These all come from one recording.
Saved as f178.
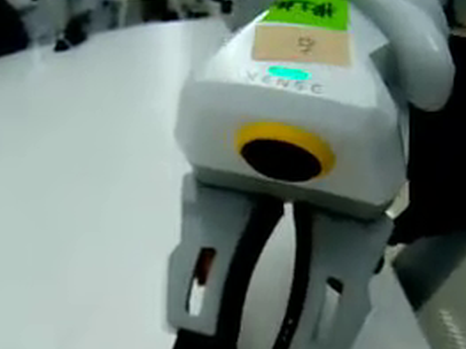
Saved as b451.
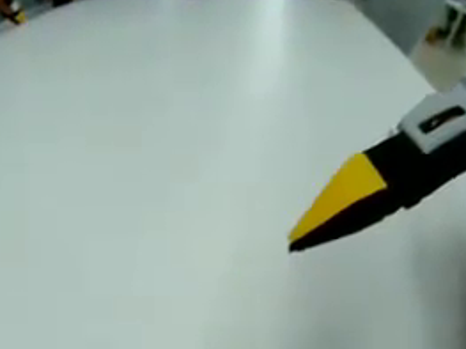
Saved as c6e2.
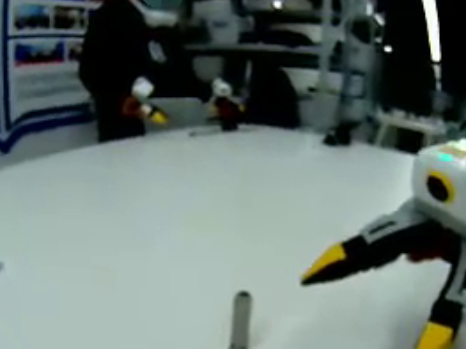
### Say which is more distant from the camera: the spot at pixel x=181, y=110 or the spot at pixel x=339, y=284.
The spot at pixel x=181, y=110.

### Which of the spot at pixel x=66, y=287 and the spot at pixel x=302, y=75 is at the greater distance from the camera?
The spot at pixel x=302, y=75.

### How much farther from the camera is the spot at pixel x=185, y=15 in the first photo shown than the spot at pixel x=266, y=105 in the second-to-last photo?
439.7 cm.

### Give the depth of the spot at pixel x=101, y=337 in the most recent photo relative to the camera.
29.7 cm.

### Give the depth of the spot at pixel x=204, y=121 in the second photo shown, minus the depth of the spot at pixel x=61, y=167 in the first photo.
-6.4 cm.

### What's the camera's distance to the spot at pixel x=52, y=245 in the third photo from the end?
31.8 cm.

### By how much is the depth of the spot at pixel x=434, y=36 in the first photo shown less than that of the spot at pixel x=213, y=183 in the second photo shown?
20.8 cm.

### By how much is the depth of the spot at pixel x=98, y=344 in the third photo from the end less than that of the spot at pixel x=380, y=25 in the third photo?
311.4 cm.

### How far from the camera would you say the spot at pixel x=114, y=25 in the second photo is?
76.6 cm.

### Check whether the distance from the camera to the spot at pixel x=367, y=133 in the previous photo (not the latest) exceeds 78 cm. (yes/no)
No.

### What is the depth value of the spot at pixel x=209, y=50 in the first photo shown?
94.9 cm.

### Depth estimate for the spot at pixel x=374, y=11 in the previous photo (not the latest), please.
113.6 cm.

